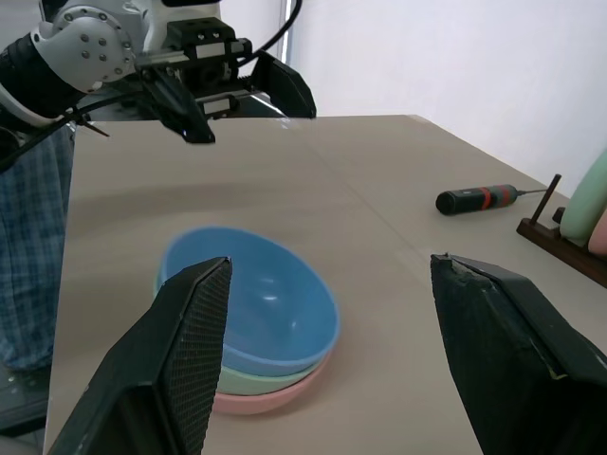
Q1. Which is nearer to the camera, would you say: the pink bowl at [248, 403] or point [82, 230]?
A1. The pink bowl at [248, 403].

